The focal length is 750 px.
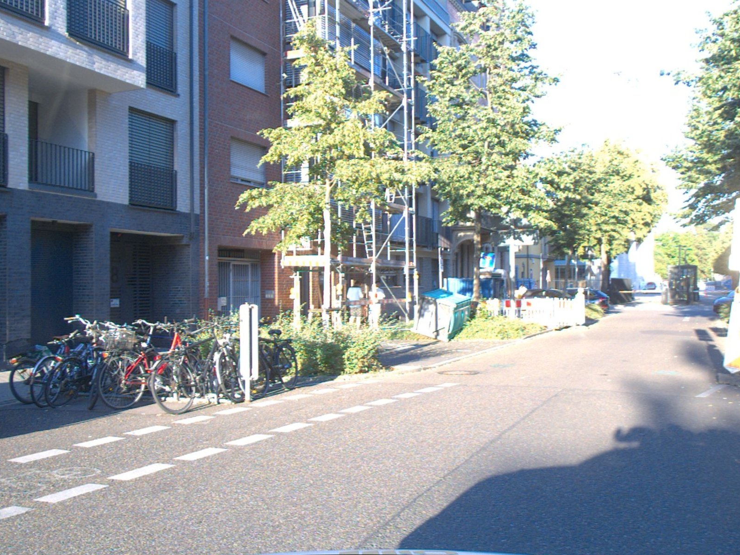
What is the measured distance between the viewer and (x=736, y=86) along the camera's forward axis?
13890mm

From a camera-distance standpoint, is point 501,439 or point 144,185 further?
point 144,185

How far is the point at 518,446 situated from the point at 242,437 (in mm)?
2901

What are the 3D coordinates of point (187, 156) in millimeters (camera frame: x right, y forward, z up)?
(-4774, 19412, 3006)

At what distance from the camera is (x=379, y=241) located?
28361 mm

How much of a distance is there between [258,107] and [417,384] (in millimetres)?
12882

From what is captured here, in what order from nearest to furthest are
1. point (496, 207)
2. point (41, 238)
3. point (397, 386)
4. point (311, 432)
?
point (311, 432) → point (397, 386) → point (41, 238) → point (496, 207)

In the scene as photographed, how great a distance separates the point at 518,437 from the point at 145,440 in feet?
12.8

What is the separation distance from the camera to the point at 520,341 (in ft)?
72.0

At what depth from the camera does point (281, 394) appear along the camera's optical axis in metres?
11.3

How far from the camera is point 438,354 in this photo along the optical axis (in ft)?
58.1

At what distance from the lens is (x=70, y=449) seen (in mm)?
7632

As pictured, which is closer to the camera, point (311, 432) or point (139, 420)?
point (311, 432)

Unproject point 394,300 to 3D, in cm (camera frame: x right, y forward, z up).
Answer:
(89, 2698, -80)

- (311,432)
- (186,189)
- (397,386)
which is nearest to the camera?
(311,432)

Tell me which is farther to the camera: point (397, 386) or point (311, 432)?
point (397, 386)

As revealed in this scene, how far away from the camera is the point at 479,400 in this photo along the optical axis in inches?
393

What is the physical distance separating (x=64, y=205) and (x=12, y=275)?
190cm

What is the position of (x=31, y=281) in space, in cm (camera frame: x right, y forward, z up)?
(-678, 1485, -9)

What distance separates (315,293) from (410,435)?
18.3m

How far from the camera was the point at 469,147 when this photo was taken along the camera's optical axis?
25.7 meters

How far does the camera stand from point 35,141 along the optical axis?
1712 centimetres

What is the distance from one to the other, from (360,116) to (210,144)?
6.60 m
